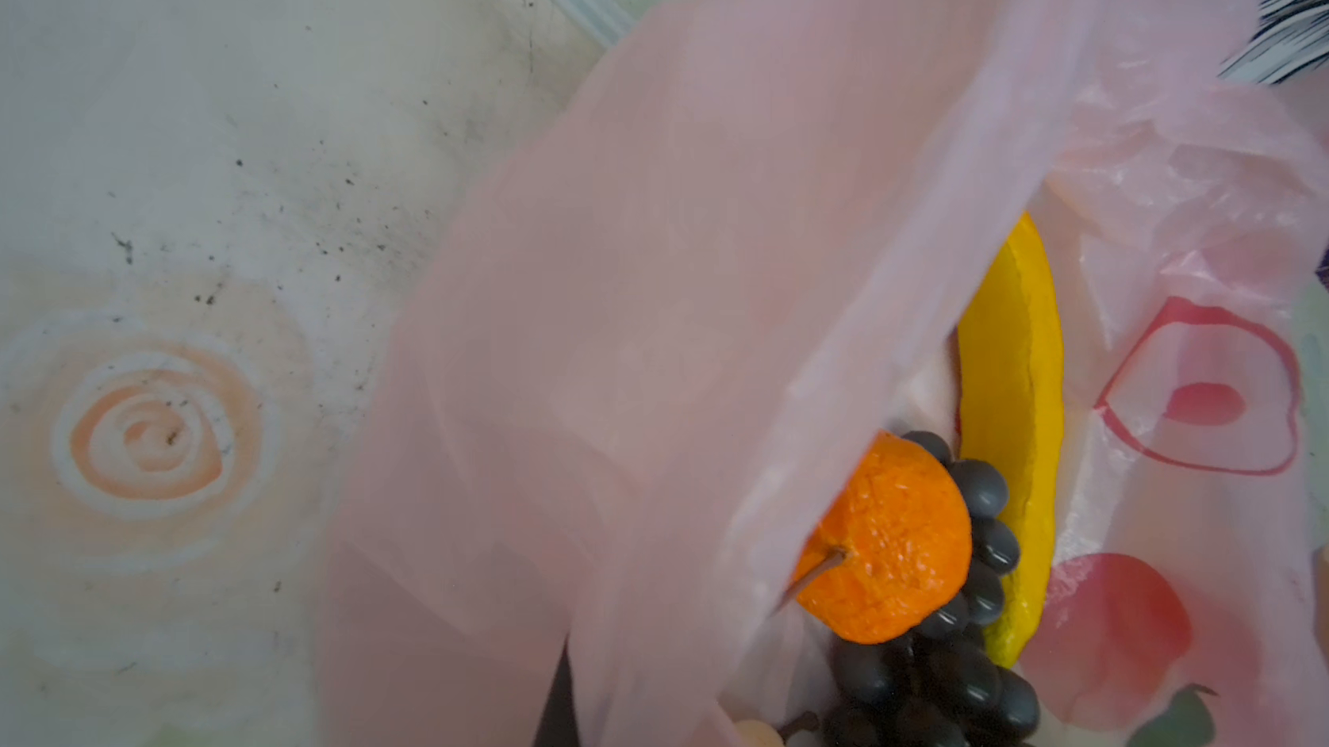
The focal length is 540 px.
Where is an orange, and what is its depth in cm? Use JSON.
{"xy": [900, 530], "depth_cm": 13.9}
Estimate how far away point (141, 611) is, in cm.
10.8
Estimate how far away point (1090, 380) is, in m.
0.208
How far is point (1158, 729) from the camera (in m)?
0.180
